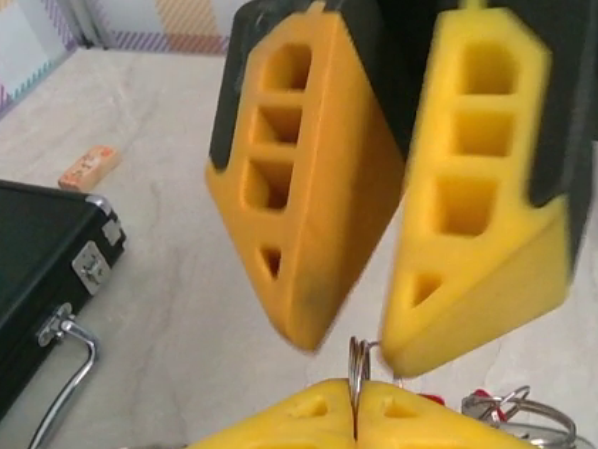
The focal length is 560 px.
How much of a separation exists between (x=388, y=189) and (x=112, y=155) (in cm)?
51.0

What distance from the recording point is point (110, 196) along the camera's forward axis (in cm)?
56.9

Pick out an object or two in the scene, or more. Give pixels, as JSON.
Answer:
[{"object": "keyring", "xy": [357, 363]}]

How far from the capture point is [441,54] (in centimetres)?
9.3

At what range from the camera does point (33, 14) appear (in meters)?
0.776

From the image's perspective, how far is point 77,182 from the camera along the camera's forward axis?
571 millimetres

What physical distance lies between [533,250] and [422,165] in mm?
22

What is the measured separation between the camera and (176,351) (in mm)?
434

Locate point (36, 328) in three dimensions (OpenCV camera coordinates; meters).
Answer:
(-0.187, 0.074, 0.420)

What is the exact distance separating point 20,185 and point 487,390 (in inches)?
16.14

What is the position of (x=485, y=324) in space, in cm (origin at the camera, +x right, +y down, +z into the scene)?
(3.2, 1.7, 9.4)

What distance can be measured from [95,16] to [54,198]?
0.473 metres

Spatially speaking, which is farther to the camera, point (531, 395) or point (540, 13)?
point (531, 395)

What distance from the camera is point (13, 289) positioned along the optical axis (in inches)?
16.23

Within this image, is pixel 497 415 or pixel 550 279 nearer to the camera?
pixel 550 279

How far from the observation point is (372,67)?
4.80 inches

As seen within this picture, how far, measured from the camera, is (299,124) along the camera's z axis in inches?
4.33

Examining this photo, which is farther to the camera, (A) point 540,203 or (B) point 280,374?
(B) point 280,374
